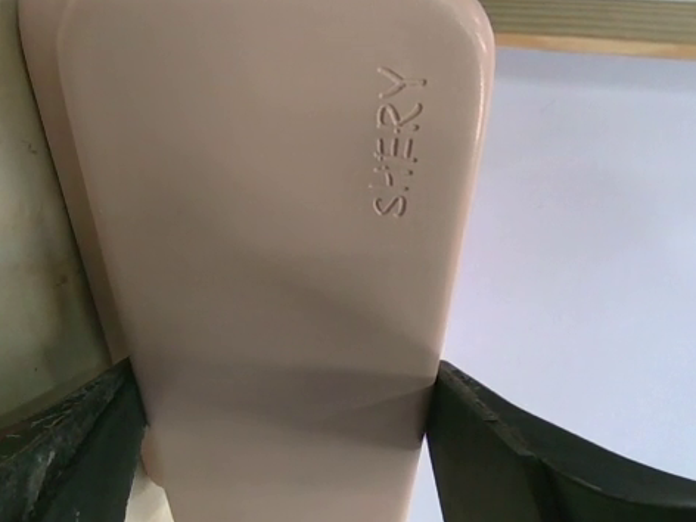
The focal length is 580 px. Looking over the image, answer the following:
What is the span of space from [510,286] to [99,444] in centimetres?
63.1

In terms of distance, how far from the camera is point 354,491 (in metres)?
0.147

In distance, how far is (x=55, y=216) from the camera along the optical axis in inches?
4.86

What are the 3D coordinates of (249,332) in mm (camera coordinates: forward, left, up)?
(119, 20, -15)

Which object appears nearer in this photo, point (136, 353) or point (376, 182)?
point (376, 182)

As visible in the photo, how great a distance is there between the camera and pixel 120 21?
87 millimetres

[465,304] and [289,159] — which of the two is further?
[465,304]

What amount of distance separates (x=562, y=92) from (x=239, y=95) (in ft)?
2.071

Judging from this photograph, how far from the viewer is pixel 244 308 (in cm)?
11.5

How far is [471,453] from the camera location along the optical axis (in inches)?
4.35

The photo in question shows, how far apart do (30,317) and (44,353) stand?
11 mm

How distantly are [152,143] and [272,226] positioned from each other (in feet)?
0.082

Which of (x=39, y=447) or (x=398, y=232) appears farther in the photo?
(x=398, y=232)

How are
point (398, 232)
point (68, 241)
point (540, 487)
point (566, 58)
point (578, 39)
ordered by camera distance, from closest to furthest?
1. point (540, 487)
2. point (398, 232)
3. point (68, 241)
4. point (578, 39)
5. point (566, 58)

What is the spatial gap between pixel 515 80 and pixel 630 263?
23.9cm

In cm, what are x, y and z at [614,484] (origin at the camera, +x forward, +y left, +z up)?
(7.1, -3.2, -2.7)

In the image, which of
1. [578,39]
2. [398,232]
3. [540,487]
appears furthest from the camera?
[578,39]

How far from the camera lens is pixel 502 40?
1.631ft

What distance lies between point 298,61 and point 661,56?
19.06 inches

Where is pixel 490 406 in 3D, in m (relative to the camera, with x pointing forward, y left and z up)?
(0.109, -0.027, -0.027)

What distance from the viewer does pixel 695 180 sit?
640mm

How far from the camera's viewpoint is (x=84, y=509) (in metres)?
0.096

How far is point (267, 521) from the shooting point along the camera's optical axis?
15.6 centimetres
